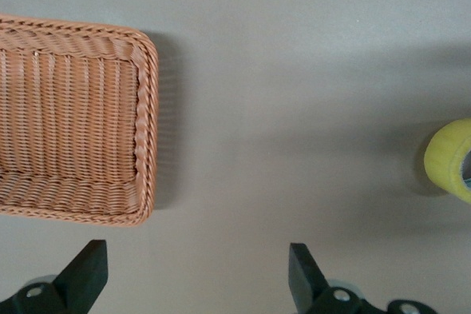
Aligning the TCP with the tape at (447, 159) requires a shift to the right.
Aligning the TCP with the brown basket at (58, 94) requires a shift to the left.
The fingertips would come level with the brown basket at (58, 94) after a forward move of 26.2 cm.
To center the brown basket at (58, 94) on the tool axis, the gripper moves 20.6 cm to the left and 10.4 cm up.
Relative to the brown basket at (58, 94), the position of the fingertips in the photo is lower.
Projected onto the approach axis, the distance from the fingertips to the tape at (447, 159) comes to 23.8 cm.
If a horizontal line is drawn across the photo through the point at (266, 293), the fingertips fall above it.
